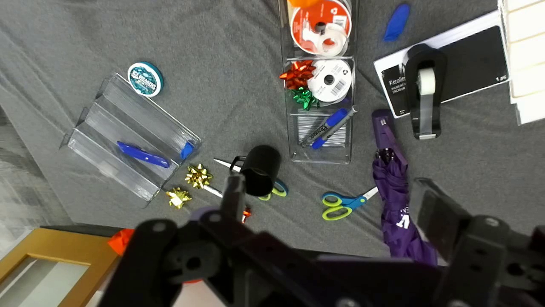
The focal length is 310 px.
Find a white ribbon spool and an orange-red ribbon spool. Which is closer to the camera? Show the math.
White ribbon spool: pixel (337, 74), depth ≈ 58.3 cm
Orange-red ribbon spool: pixel (303, 25), depth ≈ 51.8 cm
Depths: 51.8 < 58.3
Closer: orange-red ribbon spool
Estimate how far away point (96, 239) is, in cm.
205.4
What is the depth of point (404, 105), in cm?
60.8
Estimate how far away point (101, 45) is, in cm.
68.7
